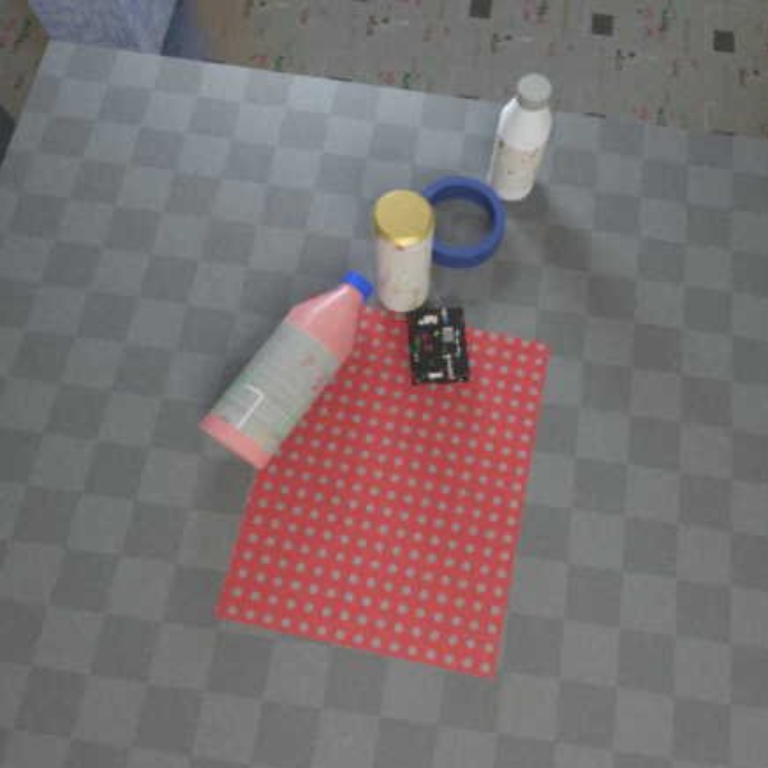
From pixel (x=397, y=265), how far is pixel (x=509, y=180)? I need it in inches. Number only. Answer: 7.6
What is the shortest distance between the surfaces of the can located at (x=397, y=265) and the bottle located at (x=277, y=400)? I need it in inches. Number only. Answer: 0.3
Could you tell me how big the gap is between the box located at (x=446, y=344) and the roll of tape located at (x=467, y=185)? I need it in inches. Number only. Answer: 2.1
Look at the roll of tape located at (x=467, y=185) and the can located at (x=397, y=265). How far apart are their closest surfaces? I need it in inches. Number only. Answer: 0.8
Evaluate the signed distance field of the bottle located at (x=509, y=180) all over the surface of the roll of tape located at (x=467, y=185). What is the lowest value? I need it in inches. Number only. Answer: 0.5
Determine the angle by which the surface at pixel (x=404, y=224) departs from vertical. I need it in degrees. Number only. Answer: 90
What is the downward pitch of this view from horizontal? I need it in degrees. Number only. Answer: 70
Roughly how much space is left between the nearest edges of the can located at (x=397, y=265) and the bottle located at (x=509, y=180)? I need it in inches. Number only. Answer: 5.1
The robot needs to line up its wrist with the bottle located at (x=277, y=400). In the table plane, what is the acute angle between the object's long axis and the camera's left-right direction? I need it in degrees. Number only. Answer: 55
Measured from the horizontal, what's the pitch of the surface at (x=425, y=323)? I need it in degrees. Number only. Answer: 0
